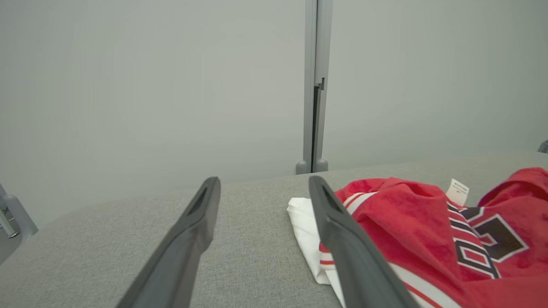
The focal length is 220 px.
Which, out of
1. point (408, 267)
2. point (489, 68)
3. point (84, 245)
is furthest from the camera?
point (489, 68)

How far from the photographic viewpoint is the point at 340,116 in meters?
0.729

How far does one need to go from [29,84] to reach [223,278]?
75.1 cm

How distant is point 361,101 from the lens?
0.717 m

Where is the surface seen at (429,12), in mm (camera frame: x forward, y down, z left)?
(635, -400, -440)

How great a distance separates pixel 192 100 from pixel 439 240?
63.6 centimetres

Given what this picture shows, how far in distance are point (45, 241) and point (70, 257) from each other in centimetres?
9.1

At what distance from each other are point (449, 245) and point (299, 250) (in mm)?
141

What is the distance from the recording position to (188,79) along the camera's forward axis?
2.031 feet

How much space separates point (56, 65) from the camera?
54.8cm

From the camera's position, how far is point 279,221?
298 mm

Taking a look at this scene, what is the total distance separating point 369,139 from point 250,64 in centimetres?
46.4

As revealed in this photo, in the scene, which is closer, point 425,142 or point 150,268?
point 150,268

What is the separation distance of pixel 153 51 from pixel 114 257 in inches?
20.54

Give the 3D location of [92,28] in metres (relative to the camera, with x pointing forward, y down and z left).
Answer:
(0.534, -0.311, 0.446)

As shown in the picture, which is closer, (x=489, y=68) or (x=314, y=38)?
(x=314, y=38)

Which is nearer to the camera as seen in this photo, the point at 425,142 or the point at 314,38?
the point at 314,38

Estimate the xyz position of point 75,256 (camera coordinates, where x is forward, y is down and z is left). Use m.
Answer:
(0.263, 0.132, 0.257)

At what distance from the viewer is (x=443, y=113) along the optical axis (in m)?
0.773

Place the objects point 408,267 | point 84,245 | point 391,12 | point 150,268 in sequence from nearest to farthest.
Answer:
point 150,268, point 408,267, point 84,245, point 391,12

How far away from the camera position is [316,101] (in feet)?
2.350

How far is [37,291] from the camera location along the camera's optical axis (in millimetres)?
218

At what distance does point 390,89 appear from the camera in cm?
71.3
